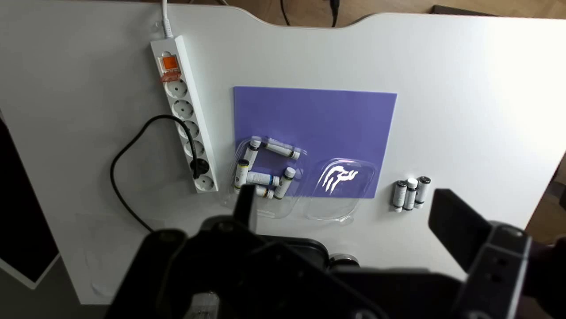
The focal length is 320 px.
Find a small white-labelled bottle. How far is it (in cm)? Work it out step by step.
Position in the image: (256, 177)
Edge pixels: (246, 177), (279, 180)
Size in pixels = sqrt((279 - 246)**2 + (180 - 177)**2) = 33 px
Physical size ~ 7.3 cm
Depth = focal length * physical size / size in pixels = 320 * 7.3 / 33 = 70.8 cm
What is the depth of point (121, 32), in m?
0.579
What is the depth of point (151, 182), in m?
0.741
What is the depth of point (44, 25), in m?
0.571
